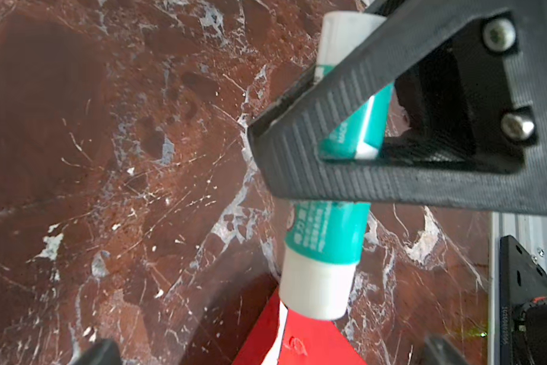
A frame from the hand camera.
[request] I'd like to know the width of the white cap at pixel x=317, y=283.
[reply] 2 cm
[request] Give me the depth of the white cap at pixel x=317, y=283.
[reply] 11 cm
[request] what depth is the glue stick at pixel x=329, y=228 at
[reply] 11 cm
